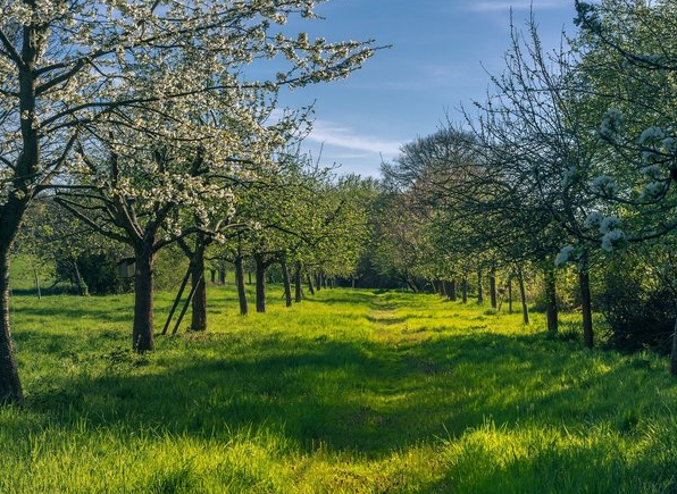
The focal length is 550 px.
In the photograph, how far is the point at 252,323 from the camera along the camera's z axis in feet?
74.5

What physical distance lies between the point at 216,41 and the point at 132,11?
3.92 ft

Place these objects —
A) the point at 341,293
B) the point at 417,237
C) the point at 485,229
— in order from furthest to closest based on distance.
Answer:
the point at 341,293
the point at 417,237
the point at 485,229

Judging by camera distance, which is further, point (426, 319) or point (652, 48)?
point (426, 319)

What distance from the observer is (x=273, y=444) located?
6.90m

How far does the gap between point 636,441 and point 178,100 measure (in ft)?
26.1

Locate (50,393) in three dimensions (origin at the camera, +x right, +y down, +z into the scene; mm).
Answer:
(-4862, 2480, 9393)

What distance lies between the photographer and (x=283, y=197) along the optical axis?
16836 mm

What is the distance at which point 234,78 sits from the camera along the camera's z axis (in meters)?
9.21

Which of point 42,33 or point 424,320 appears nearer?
point 42,33

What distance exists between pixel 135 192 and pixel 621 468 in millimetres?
8235

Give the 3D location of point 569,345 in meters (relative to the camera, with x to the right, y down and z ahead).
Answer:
(6.71, 2.87, 15.71)

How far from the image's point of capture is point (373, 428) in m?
8.28

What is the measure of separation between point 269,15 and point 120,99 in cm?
350

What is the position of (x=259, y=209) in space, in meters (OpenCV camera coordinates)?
(-2.49, -1.18, 17.46)

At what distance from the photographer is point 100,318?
26.2 m

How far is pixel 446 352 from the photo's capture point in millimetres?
15018

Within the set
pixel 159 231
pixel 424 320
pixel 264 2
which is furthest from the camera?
pixel 424 320

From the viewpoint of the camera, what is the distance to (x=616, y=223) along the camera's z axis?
11.1 ft

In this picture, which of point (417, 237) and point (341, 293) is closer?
point (417, 237)

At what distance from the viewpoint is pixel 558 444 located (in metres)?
5.81

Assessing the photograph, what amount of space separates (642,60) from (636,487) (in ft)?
11.3

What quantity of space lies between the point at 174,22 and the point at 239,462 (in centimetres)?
623
